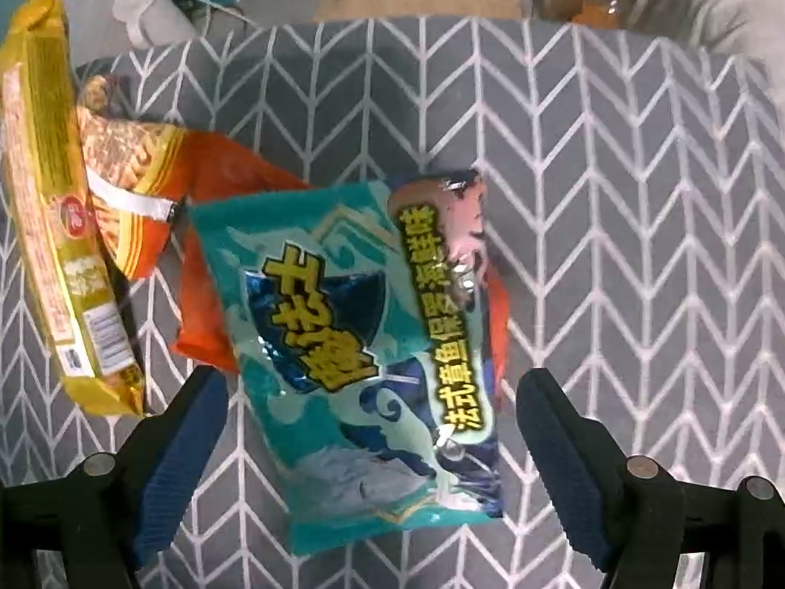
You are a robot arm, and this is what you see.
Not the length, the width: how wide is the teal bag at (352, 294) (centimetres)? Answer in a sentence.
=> The teal bag at (352, 294) measures 8.7 centimetres across.
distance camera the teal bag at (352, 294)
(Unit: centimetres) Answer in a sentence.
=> From the lens, the teal bag at (352, 294) is about 14.8 centimetres away.
